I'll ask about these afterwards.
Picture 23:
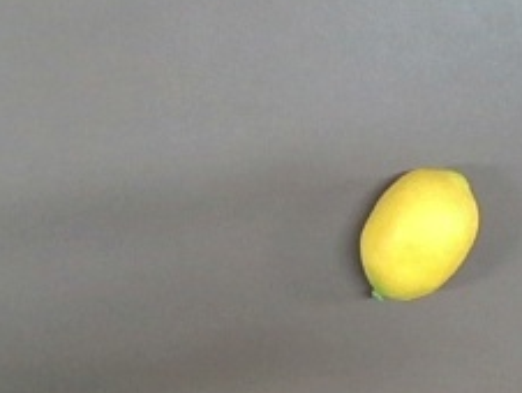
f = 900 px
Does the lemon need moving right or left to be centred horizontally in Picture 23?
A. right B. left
B
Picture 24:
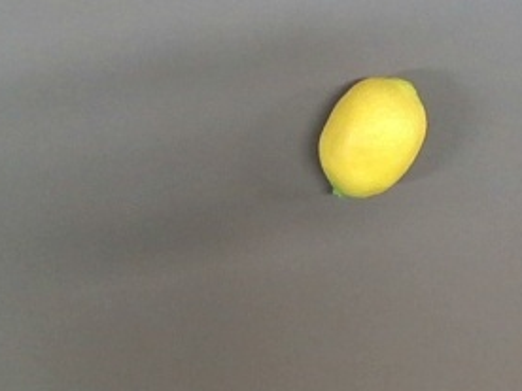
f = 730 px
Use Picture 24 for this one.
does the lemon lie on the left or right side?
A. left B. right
B
